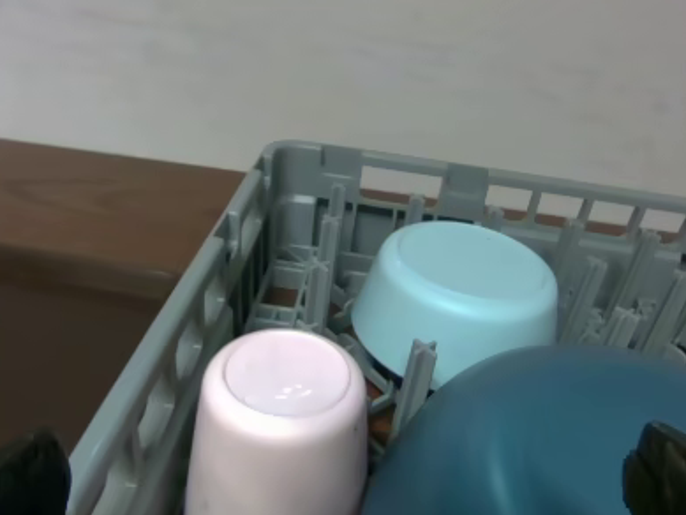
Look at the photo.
### For this image, determine the depth of pixel (350, 175). Roughly is fine.
43 cm

### Pixel (554, 122) and pixel (609, 311): which is further from the camera?
pixel (554, 122)

### I want to know how far pixel (171, 394) is from the camera. Roughly is fine.
23 cm

### Taking pixel (614, 194) as the closer one, how much farther is pixel (180, 87)? Roughly is fine.
17 cm

### If I drew a straight line from pixel (614, 194) to pixel (609, 311), how long would it be? Roughly is fine.
9 cm

### How far into the scene is pixel (166, 394), counting from the camera? Roughly is fine.
23 cm

